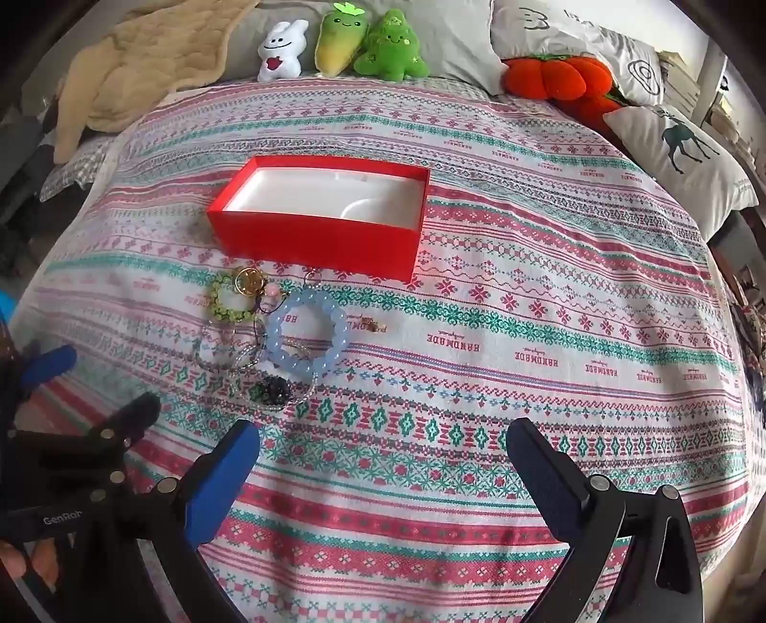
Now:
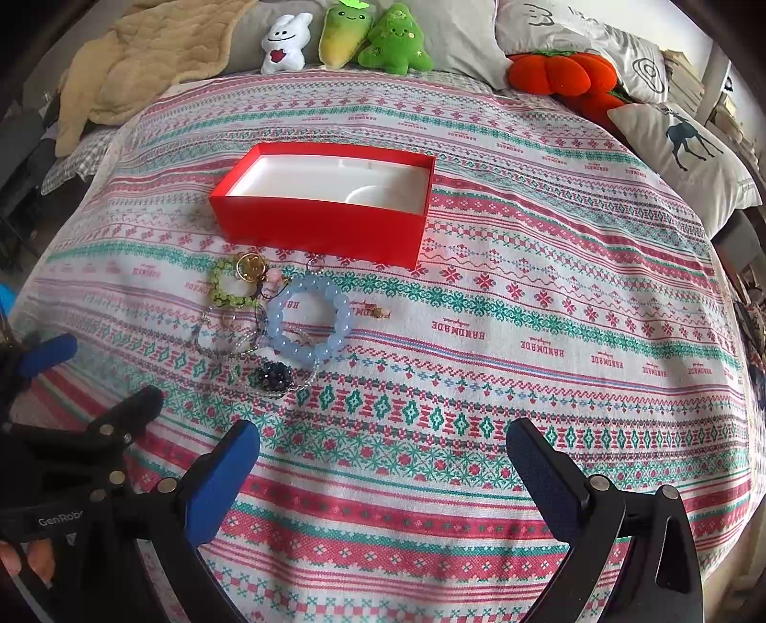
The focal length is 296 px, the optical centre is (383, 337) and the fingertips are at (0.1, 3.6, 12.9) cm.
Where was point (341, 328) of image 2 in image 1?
[339, 342]
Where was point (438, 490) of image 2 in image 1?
[433, 499]
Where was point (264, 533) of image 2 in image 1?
[267, 541]
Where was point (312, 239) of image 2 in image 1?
[309, 254]
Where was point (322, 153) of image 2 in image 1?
[318, 165]
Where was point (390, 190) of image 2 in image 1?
[385, 202]
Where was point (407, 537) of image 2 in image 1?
[404, 544]
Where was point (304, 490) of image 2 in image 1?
[305, 499]
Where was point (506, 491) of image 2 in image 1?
[500, 499]
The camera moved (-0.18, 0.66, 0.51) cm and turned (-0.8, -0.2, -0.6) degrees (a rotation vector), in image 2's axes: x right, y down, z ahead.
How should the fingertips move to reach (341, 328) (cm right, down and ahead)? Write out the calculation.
In image 1: (339, 342)
Lens distortion: small
With the camera's turn undone = (339, 342) rotated by (0.8, 0.2, 0.6) degrees = (340, 337)
Parallax in y = 337 - 328 = 9 px, too small to triangulate
Depth ~ 20.6 cm
Right of the camera = (x - centre x) * depth / focal length = (341 - 383) * 20.6 / 296 = -2.9 cm
Down from the camera = (y - centre y) * depth / focal length = (328 - 337) * 20.6 / 296 = -0.6 cm
Offset = (right, down, depth) - fingertips = (-2.9, -0.6, 20.6) - (0.1, 3.6, 12.9) = (-3.0, -4.2, 7.7) cm
Between the fingers? no
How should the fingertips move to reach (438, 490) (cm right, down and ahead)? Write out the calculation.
In image 1: (433, 499)
Lens distortion: too large to triangulate
Depth ~ 15.5 cm
Right of the camera ~ 3.2 cm
Down from the camera ~ 9.0 cm
Offset = (right, down, depth) - fingertips = (3.2, 9.0, 15.5) - (0.1, 3.6, 12.9) = (3.1, 5.4, 2.6) cm
Between the fingers? no
